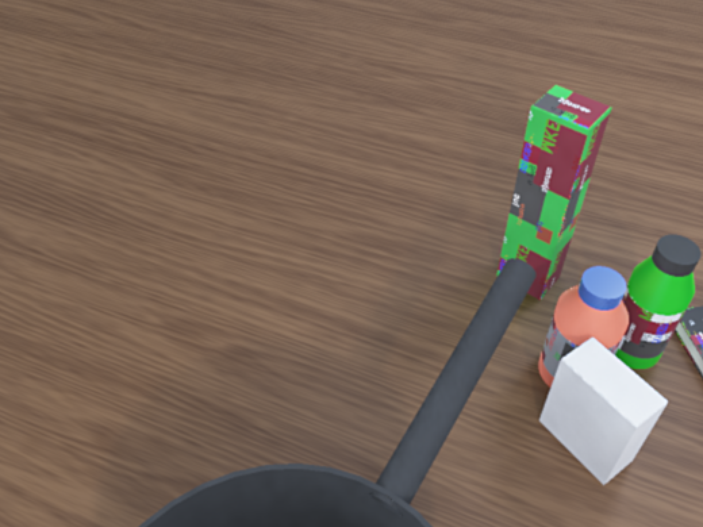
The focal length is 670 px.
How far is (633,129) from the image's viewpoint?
755 mm

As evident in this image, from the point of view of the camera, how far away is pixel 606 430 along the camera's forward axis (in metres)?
0.44

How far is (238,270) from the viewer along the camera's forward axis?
62.0cm

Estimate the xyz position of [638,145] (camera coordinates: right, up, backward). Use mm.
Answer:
(325, 134, -735)

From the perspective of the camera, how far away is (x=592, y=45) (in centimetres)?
88.4

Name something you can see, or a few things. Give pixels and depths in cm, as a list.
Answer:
- bottle (657, 300): 47.8 cm
- box (600, 410): 43.5 cm

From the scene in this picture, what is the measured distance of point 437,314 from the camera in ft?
1.90

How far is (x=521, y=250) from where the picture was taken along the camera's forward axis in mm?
565

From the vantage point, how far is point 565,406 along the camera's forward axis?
1.536 ft

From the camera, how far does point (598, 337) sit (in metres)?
0.46

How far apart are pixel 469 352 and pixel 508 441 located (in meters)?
0.14

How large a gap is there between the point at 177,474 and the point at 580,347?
0.980ft

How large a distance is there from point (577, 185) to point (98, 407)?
1.334 ft

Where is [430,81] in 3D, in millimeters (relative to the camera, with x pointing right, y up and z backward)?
(100, 229, -829)

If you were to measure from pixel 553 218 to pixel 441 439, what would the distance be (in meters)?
0.23
